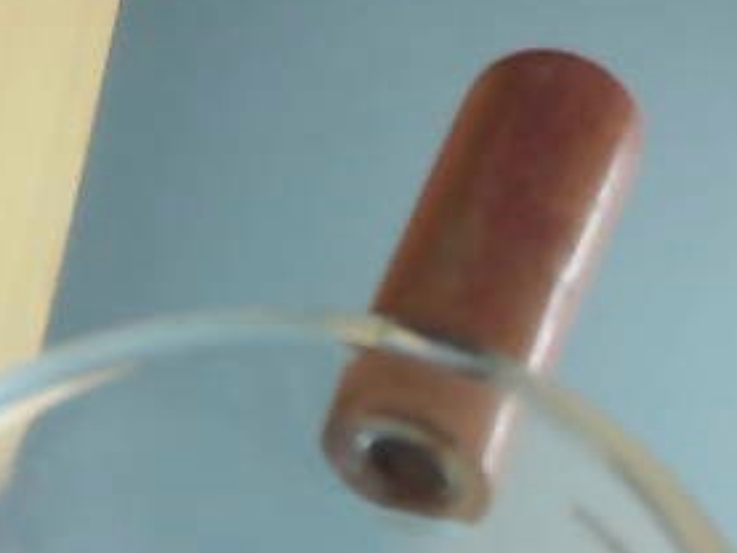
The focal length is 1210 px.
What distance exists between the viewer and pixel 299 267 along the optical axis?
1.927 metres

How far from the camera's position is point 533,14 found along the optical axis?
211.9 cm

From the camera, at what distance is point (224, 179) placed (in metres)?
2.033

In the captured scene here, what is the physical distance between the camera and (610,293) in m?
1.858

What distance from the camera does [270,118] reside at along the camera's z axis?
208.2 cm

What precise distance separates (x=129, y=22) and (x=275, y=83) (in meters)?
0.340

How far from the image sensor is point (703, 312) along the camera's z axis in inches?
71.65

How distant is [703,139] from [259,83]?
2.530 ft

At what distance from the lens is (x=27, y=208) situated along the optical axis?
0.711 m

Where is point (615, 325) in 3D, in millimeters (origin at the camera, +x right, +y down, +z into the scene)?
(375, 75, 1828)

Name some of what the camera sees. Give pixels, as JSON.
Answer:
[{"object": "reddish-brown peg", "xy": [490, 293]}]

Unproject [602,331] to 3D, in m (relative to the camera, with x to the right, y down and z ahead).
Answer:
(0.355, 0.083, 1.830)

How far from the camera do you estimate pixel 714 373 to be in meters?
1.773

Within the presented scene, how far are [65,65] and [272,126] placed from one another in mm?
1321
